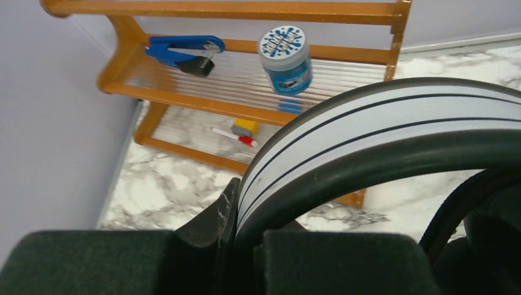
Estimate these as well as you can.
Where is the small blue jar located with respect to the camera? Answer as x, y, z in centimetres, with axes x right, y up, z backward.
(2.4, 12.5, -32.6)
